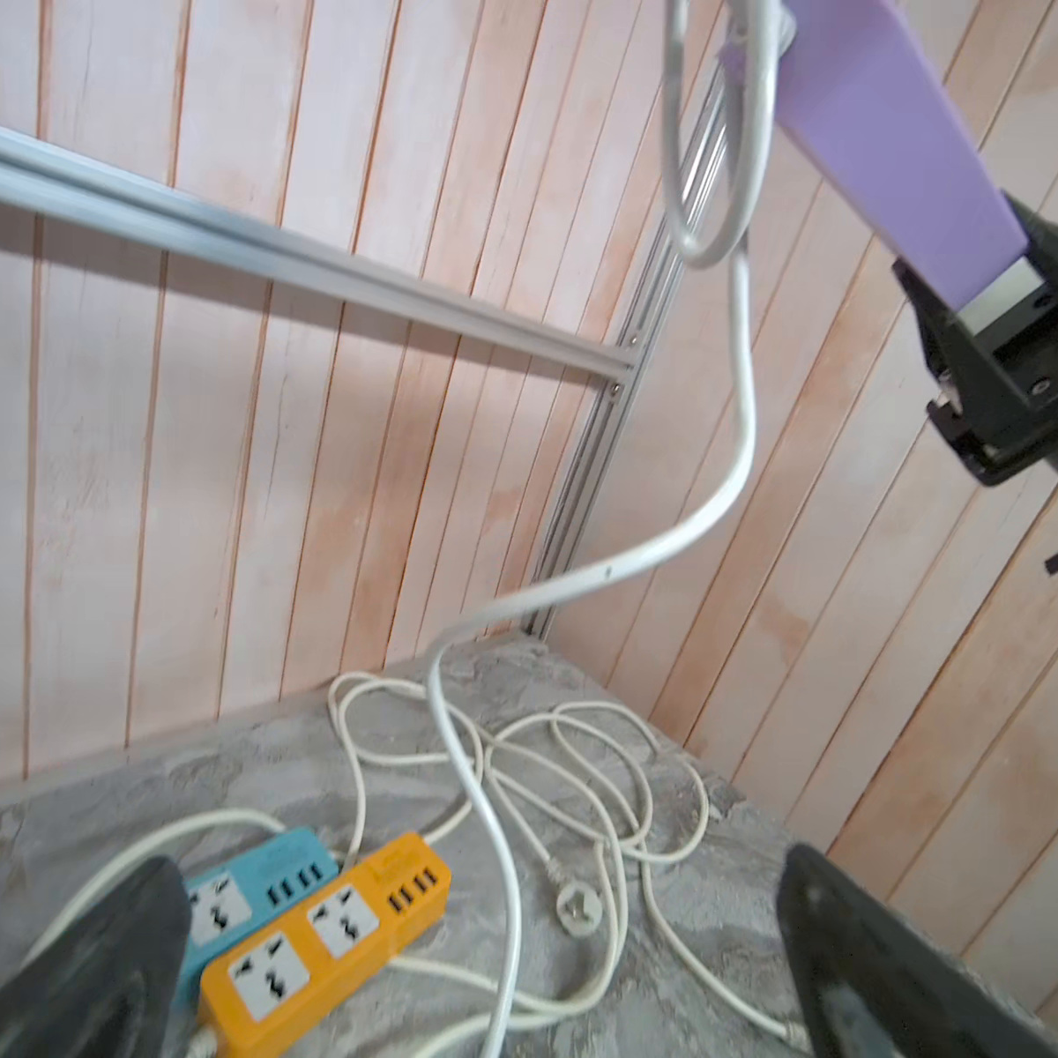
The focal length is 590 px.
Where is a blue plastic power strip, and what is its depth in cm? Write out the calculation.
Location: (262, 883)
Edges: (208, 872), (258, 928)
Apparent size = sqrt((258 - 208)**2 + (928 - 872)**2) = 75 px
True size ~ 4.7 cm
Depth = focal length * true size / apparent size = 590 * 4.7 / 75 = 37.0 cm
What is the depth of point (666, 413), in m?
0.762
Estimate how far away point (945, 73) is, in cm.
57.2
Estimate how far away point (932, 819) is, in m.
0.618
